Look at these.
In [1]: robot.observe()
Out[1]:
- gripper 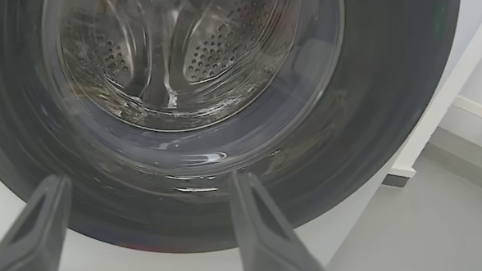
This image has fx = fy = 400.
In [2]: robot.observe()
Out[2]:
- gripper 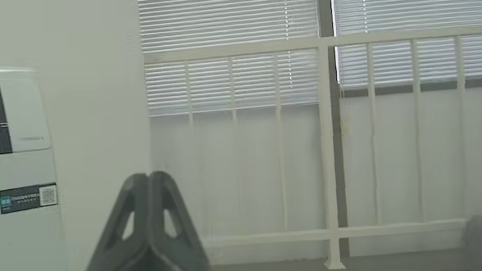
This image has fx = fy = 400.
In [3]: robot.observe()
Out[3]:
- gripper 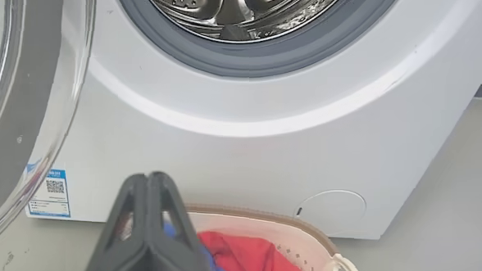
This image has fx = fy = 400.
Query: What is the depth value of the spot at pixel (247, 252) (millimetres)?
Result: 522 mm
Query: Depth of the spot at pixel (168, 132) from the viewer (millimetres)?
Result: 540 mm
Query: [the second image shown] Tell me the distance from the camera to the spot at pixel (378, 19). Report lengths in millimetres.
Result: 1839 mm
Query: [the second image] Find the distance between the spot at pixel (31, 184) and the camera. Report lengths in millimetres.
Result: 372 mm
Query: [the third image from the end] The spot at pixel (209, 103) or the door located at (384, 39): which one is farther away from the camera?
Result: the spot at pixel (209, 103)
